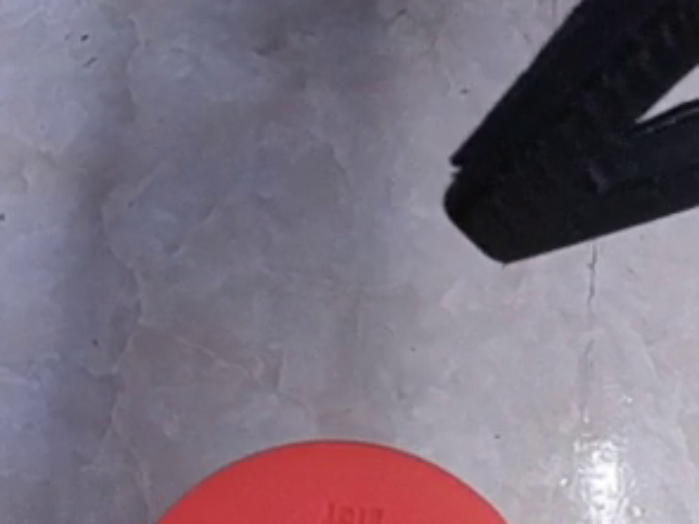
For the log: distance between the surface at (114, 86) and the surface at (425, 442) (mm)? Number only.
156

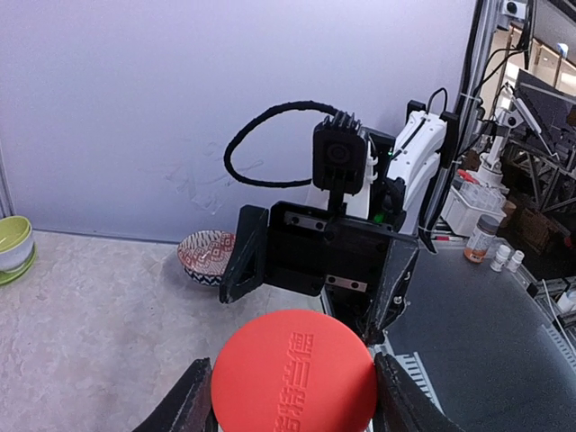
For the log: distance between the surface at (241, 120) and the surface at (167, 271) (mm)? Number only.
300

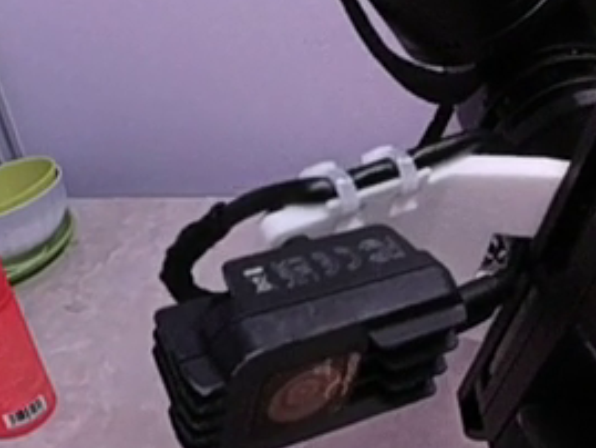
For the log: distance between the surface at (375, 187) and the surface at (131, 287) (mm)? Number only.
456

